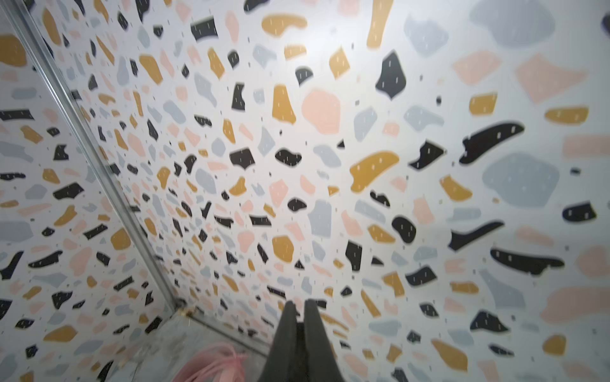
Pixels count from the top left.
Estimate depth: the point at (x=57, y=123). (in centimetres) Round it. 57 cm
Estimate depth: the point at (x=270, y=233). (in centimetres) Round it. 44 cm
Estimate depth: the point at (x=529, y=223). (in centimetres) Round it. 23 cm
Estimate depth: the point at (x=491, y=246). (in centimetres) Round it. 26 cm
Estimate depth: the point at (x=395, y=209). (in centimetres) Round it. 30 cm
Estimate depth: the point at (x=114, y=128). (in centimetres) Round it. 55 cm
